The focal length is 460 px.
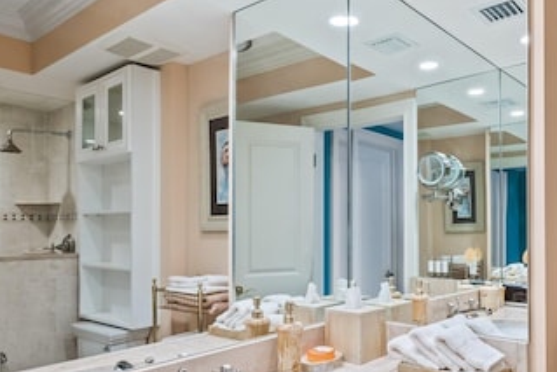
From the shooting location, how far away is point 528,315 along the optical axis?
1.28m

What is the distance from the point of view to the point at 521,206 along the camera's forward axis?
1373 mm

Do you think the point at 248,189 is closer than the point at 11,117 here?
No

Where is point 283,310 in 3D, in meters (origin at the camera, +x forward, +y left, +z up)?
(1.63, -0.03, -0.45)

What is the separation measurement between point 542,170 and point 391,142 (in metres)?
0.68

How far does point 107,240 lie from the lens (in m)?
1.11

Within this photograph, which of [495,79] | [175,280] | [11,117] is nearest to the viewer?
[11,117]

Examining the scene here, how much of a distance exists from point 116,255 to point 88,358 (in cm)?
24

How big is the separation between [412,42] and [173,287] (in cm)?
134

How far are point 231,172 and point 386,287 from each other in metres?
0.79

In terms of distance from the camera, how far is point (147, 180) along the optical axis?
123cm

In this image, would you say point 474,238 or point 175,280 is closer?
point 175,280

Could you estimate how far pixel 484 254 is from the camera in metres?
1.58

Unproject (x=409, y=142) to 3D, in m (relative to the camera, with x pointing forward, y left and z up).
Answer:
(1.87, -0.54, 0.17)

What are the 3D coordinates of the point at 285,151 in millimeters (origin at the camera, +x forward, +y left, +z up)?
(1793, -39, 124)

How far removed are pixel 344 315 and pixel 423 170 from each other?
67 centimetres

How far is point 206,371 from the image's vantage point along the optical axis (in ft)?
4.27

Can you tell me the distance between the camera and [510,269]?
1.44 meters

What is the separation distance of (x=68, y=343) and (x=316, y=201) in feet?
3.45

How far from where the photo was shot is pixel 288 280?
1.74m

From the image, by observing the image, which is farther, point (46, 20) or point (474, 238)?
point (474, 238)

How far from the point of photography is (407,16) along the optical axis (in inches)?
74.3

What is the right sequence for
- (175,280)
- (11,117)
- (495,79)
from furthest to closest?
(495,79), (175,280), (11,117)
